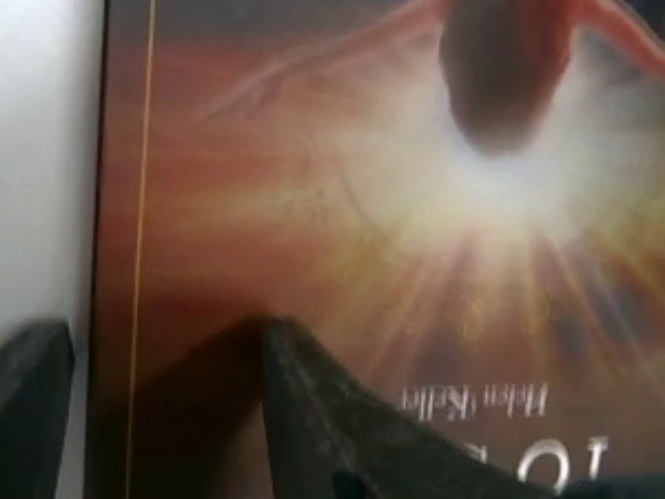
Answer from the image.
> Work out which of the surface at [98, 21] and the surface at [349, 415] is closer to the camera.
surface at [349, 415]
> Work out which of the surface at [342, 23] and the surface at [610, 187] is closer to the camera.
surface at [342, 23]
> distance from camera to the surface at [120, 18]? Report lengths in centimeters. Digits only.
13.4
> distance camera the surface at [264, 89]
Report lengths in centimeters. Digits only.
14.6
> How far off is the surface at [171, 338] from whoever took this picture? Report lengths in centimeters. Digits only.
14.9
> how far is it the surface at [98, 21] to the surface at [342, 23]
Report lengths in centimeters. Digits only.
4.1
